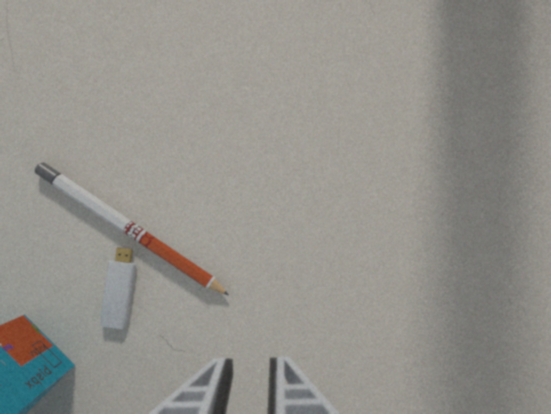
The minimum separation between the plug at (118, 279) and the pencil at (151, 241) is 0.5 cm.
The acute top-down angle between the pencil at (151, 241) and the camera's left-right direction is 34°.
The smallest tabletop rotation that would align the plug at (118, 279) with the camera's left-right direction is 82°.
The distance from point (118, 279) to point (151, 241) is 2.5 cm.
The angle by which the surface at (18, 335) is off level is 90°.
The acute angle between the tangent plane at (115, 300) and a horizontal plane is 0°.
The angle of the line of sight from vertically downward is 2°.
